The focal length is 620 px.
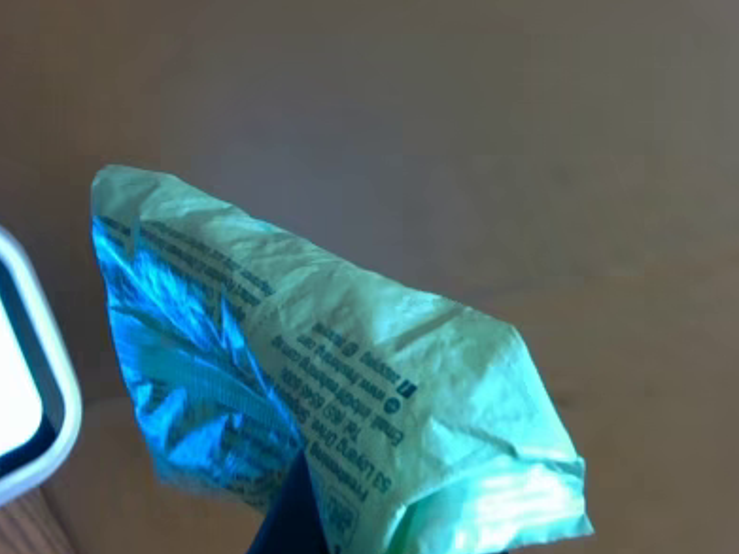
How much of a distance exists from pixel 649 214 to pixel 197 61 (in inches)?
6.37

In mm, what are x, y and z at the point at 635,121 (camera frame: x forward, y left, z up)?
(179, -80, 47)

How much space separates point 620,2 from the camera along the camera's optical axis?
17.0cm

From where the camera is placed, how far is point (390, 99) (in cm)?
20.0

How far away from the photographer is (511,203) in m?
0.197

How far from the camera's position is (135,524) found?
294mm

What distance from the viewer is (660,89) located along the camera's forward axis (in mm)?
174

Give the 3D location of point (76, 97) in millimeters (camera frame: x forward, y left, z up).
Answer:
(237, 112, 69)

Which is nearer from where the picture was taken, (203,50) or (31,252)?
(203,50)

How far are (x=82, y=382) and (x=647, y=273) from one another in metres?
0.236

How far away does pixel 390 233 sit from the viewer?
213mm

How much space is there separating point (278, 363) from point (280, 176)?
0.480 ft

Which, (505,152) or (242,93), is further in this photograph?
(242,93)

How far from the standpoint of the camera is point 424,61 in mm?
193

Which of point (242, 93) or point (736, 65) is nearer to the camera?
point (736, 65)

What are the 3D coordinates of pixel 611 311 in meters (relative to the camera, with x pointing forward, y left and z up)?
(0.198, -0.079, -0.011)

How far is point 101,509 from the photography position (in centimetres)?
29.8

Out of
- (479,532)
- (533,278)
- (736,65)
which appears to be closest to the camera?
(479,532)

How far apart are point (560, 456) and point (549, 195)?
5.27 inches

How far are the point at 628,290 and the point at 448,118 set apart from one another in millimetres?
80

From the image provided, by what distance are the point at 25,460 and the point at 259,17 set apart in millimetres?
158

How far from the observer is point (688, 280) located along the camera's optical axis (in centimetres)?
18.8

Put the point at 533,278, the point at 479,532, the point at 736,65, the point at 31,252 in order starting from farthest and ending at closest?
the point at 31,252
the point at 533,278
the point at 736,65
the point at 479,532
